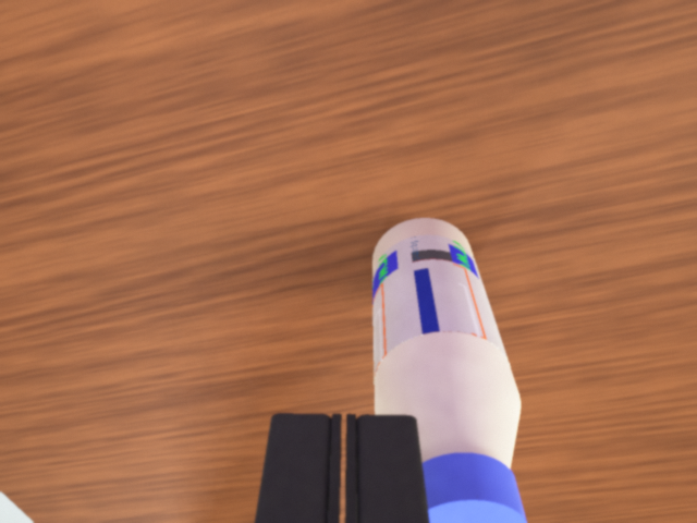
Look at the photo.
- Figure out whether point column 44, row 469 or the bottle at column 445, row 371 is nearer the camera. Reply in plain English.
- Closer: the bottle at column 445, row 371
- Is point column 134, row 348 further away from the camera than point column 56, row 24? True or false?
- true
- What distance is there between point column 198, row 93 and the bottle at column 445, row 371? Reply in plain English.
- Just about 13.8 centimetres.
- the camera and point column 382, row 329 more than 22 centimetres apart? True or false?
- false
